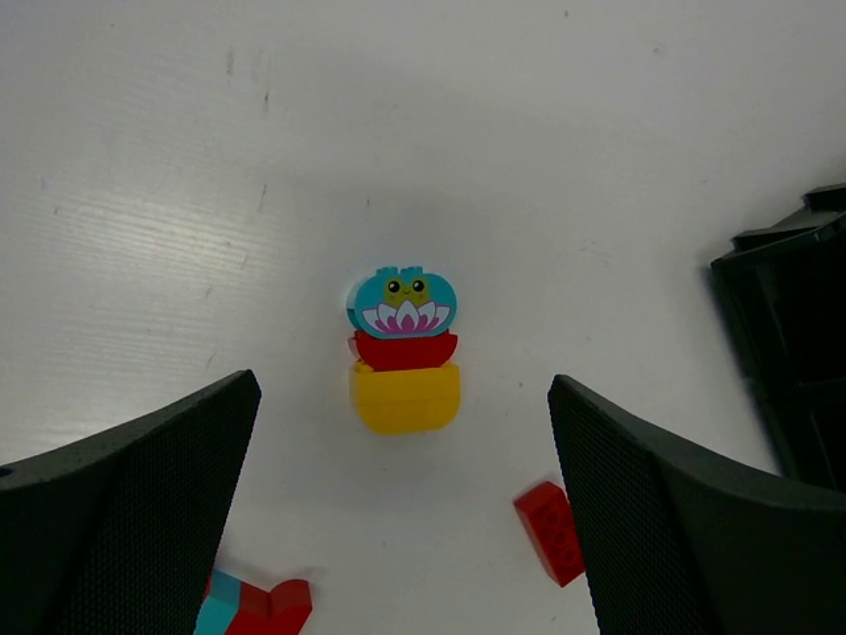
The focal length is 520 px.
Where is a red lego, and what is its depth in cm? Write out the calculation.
Location: (545, 509)
Edge pixels: (534, 488), (576, 575)
Size in pixels = sqrt((576 - 534)^2 + (575 - 488)^2) = 97 px
True size: about 6.7 cm
Distance = focal length * true size / size in pixels = 520 * 6.7 / 97 = 35.9 cm
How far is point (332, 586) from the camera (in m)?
0.331
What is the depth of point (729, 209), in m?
0.420
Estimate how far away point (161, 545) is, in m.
0.098
